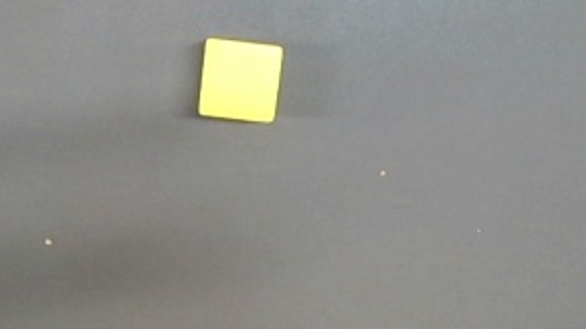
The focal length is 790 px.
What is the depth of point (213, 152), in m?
0.56
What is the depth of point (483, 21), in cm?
53.8
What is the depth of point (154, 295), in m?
0.58
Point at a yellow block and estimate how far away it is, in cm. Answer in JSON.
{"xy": [239, 69], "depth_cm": 50.1}
